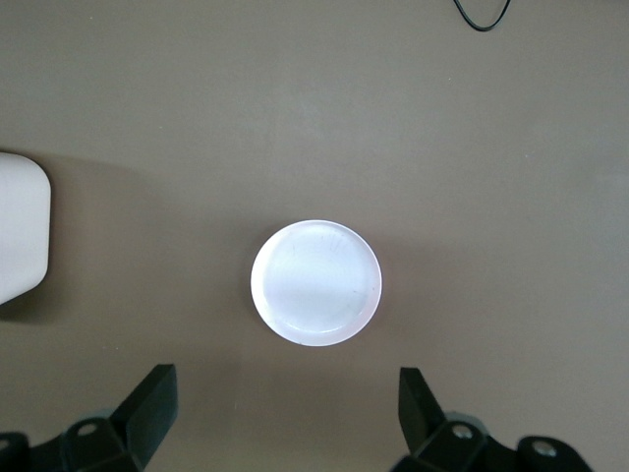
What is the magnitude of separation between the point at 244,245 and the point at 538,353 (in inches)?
18.44

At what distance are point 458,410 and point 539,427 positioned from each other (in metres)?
0.130

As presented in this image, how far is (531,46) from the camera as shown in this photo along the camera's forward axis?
1.638 ft

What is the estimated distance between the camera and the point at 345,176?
53.1 centimetres

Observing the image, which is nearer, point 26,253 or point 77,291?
point 26,253

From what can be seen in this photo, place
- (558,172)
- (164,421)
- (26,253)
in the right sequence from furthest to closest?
(558,172) → (26,253) → (164,421)

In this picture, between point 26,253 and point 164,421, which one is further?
point 26,253

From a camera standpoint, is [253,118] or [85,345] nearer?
[253,118]

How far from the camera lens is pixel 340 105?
1.693 feet

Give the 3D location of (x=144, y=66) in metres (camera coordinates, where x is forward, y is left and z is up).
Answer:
(0.512, 0.234, 0.233)

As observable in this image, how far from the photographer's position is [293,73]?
1.674ft

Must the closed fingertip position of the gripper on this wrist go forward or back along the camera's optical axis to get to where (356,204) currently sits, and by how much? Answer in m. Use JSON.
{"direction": "forward", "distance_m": 0.373}

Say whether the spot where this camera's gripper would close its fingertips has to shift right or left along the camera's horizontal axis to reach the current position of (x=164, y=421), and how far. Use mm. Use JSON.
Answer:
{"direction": "left", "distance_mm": 45}

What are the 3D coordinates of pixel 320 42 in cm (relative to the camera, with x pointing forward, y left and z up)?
(50.4, -0.5, 26.0)

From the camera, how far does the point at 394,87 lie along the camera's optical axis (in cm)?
51.1

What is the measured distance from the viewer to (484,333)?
1.854 ft

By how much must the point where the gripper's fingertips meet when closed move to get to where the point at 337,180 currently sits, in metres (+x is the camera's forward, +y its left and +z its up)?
(0.369, -0.040, 0.140)

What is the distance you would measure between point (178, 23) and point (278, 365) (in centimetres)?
50.3

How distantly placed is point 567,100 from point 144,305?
66.5 cm

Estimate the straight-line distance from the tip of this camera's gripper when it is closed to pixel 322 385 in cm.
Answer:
45.3

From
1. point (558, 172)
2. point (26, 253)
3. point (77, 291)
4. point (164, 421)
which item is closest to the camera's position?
point (164, 421)

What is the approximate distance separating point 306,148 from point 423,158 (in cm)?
16.2

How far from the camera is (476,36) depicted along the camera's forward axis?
1.637 feet

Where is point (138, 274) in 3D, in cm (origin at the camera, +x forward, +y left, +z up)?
(56.1, 26.5, -5.5)

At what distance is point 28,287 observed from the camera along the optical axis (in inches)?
20.44

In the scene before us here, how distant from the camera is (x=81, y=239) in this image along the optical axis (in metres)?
0.554

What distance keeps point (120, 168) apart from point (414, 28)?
446 millimetres
